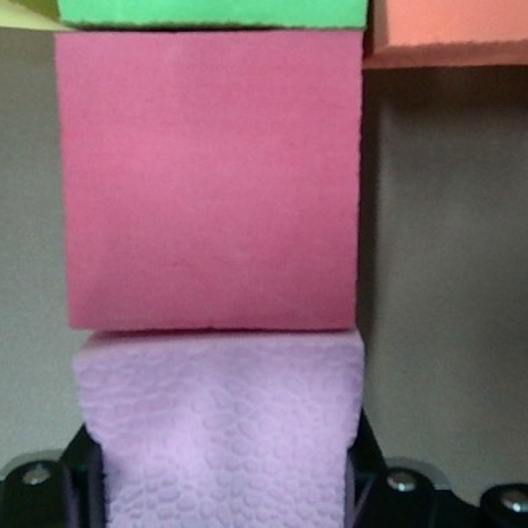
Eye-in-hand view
Q: Tell me if the pink block near column 210, row 140 would slide into a 3 centimetres opening without touching the sides. Write 1 for yes and 0 for no.
A: 0
Q: How far does the pale pink foam cube near column 225, row 433 lie from the point of view of this shot? Roughly is fine. Write numbers in words.
A: twelve centimetres
